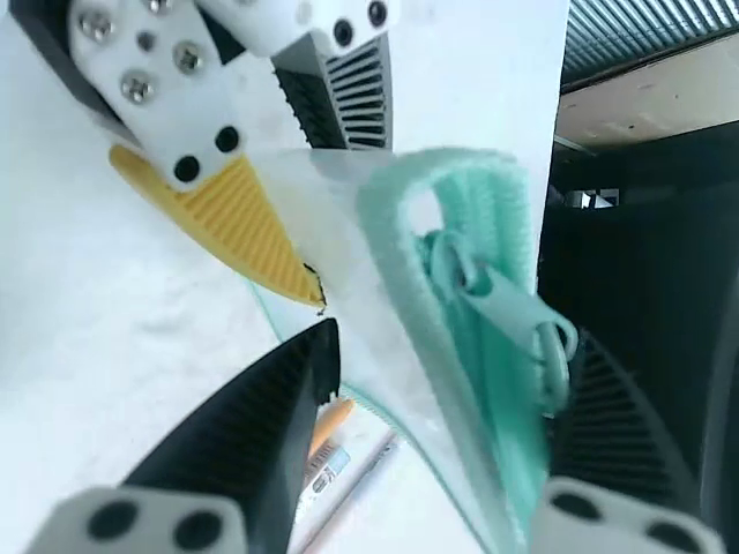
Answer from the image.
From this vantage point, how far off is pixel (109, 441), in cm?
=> Around 21.8 cm
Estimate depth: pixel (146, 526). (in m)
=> Around 0.075 m
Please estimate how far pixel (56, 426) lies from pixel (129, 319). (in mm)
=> Around 49 mm
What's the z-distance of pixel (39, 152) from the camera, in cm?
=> Around 19.3 cm
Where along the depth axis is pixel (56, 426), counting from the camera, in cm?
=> Around 20.6 cm
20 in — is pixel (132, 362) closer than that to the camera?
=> Yes
